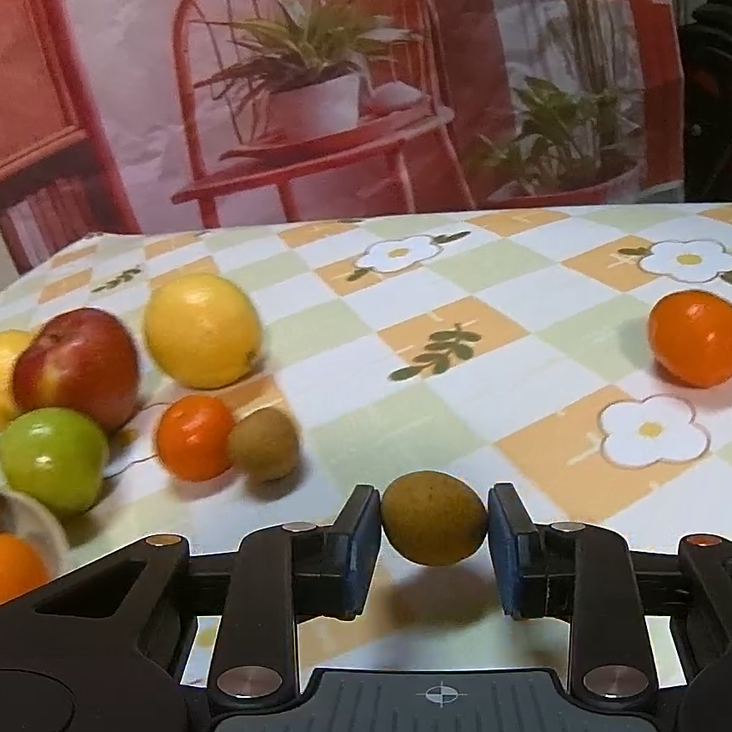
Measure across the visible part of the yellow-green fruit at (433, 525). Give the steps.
Real size ≈ 2.2 cm
Edges: (433, 472), (433, 566)
Apparent size = 566 - 472 = 94 px
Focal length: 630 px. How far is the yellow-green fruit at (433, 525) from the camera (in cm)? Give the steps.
Distance from the camera = focal length · real size / apparent size = 630 · 2.2 / 94 = 14.7 cm
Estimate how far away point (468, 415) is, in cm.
24.1
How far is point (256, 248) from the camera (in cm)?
46.5
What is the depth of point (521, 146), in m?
1.046
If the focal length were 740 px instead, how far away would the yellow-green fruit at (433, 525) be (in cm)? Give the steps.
Distance from the camera = focal length · real size / apparent size = 740 · 2.2 / 94 = 17.3 cm
